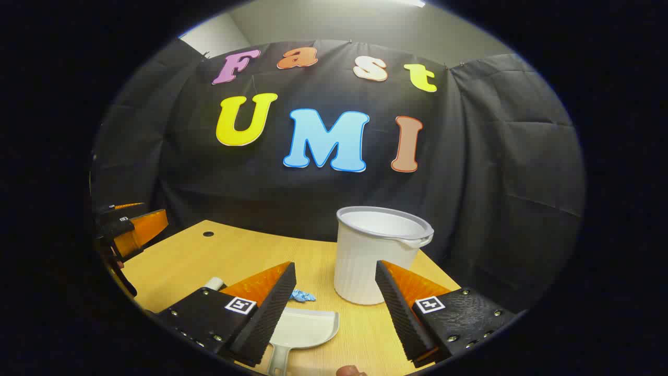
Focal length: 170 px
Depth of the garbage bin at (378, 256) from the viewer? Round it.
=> 28 cm
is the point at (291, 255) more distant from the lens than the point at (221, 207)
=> no
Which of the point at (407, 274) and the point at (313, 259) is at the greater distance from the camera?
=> the point at (313, 259)
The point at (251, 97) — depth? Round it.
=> 62 cm
